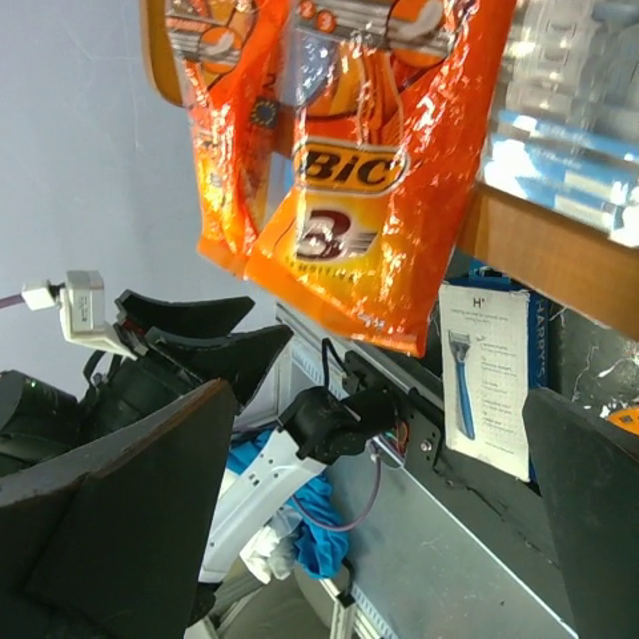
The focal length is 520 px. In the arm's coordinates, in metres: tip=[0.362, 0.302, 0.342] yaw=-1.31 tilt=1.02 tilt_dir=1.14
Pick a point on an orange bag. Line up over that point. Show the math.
Orange bag: pixel (354, 249)
Where the gripper would land: (448, 367)
Gap right in the image ≈ -0.019 m
Gap up in the image ≈ 0.037 m
Image right, in the arm's axes = (cos(yaw), sin(yaw)) = (cos(-1.31), sin(-1.31)) = (0.258, -0.966)
Image up, in the arm's axes = (-sin(yaw), cos(yaw)) = (0.966, 0.258)
Move = gap right × image right + gap up × image up = -0.019 × (0.258, -0.966) + 0.037 × (0.966, 0.258) = (0.031, 0.028) m
New position = tip + move = (0.362, 0.302) + (0.031, 0.028) = (0.393, 0.330) m
Distance to move = √(0.031² + 0.028²) = 0.042 m
Lined up to begin with (within 0.02 m)? 0.042 ≥ 0.02, so no
